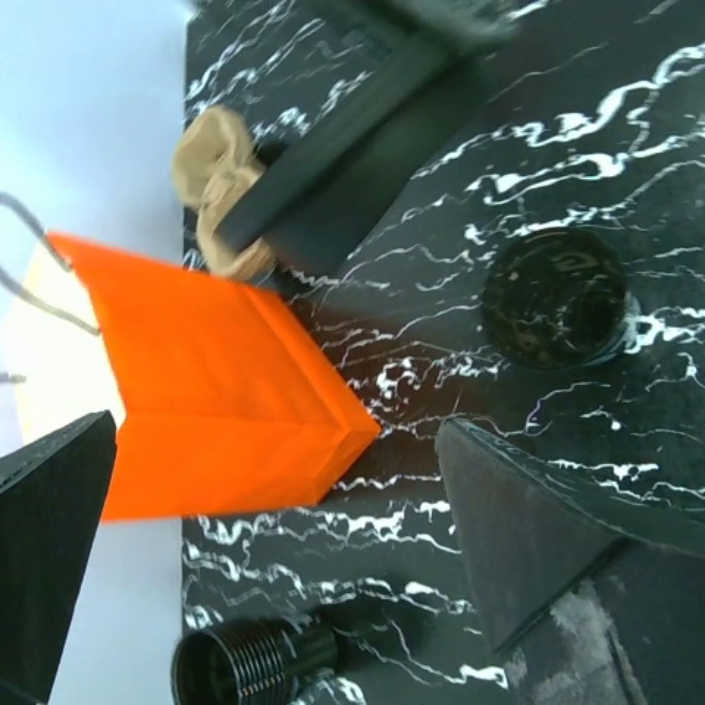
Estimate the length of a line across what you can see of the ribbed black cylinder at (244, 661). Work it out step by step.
Actual size ≈ 15.1 cm
Endpoints: (172, 663), (338, 659)
Size in the image = sqrt((338 - 172)^2 + (663 - 659)^2) = 166 px
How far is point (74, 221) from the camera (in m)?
0.677
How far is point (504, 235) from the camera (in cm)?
46.7
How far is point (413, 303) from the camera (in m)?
0.521
